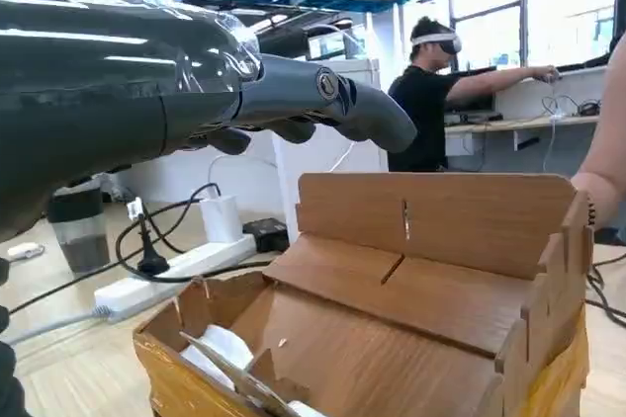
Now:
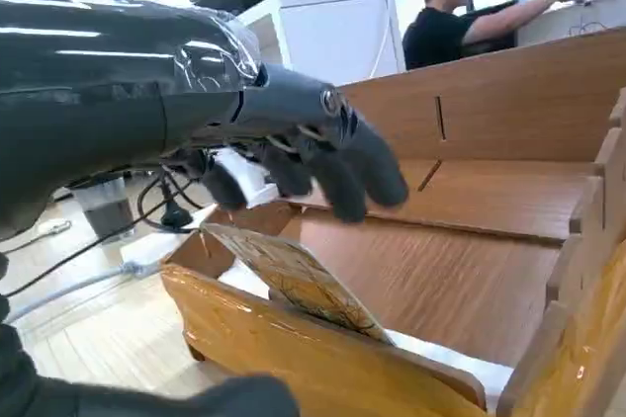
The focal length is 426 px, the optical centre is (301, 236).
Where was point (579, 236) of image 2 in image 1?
[500, 376]
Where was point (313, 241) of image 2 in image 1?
[282, 317]
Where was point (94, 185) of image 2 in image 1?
[74, 219]
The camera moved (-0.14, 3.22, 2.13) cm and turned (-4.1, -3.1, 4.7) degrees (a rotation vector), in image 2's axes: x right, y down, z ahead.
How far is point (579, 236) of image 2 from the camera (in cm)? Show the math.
In image 1: (500, 376)
Lens distortion: small
Without the rotation = (500, 376) rotated by (4.1, 3.1, -4.7) degrees = (534, 329)
Shift in y = 329 − 236 = 93 px
Pixels from centre = 329 − 236 = 93 px
Depth = (focal length × move down − pixels from centre × move ahead) ÷ shift = (426 × 3.22 − 93 × 2.13) ÷ 93 = (1371.72 − 198.09) ÷ 93 = 1173.63 ÷ 93 = 12.6 cm
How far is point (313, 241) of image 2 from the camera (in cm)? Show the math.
In image 1: (282, 317)
Lens distortion: small
Without the rotation = (282, 317) rotated by (4.1, 3.1, -4.7) degrees = (311, 286)
Shift in y = 286 − 241 = 45 px
Pixels from centre = 286 − 236 = 50 px
Depth = (focal length × move down − pixels from centre × move ahead) ÷ shift = (426 × 3.22 − 50 × 2.13) ÷ 45 = (1371.72 − 106.5) ÷ 45 = 1265.22 ÷ 45 = 28.1 cm
